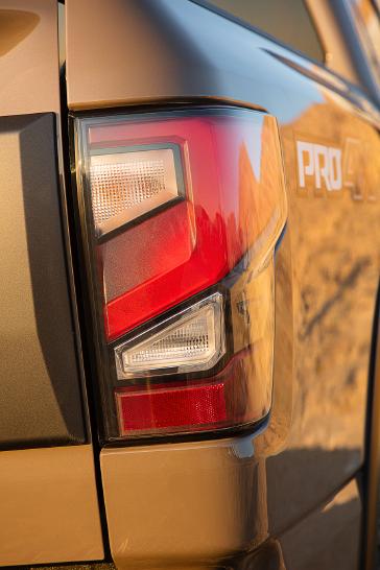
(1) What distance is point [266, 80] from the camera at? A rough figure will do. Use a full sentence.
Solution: Point [266, 80] lies at roughly 1.7 metres from the camera.
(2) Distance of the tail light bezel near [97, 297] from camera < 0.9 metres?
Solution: No
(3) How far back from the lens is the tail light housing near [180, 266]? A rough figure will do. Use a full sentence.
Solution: The camera is separated from the tail light housing near [180, 266] by 1.6 metres.
